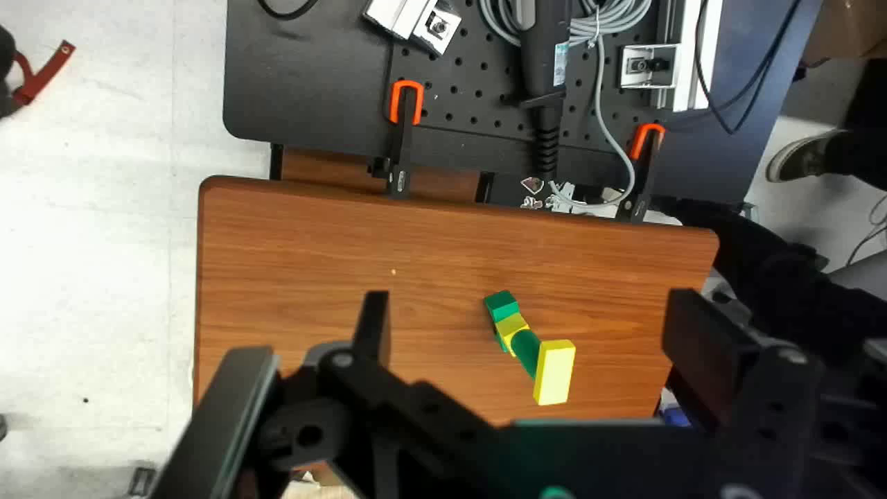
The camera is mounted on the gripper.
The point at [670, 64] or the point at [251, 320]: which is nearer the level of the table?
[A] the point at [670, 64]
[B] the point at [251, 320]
B
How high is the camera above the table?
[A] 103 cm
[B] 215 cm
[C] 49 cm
C
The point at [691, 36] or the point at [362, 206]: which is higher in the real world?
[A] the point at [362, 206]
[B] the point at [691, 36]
B
